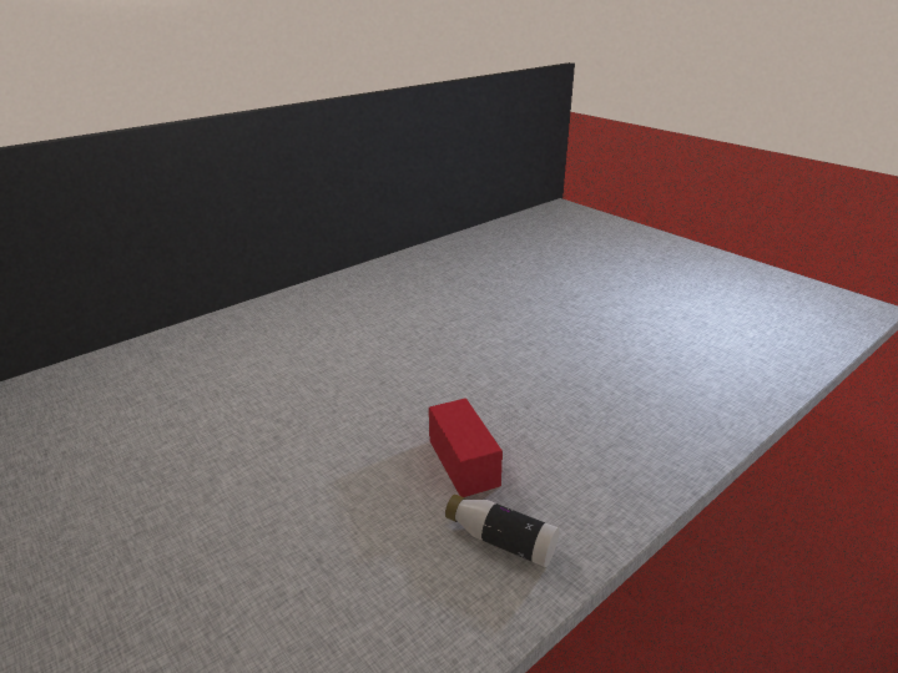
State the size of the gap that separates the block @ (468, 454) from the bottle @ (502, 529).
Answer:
2.1cm.
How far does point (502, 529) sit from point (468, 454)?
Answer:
10.7cm.
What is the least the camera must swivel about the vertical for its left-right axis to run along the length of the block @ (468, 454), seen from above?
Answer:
69 degrees.
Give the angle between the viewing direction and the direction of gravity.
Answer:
59 degrees.
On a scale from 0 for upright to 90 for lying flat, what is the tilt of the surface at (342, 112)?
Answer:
0 degrees.
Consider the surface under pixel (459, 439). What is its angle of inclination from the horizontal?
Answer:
0 degrees.
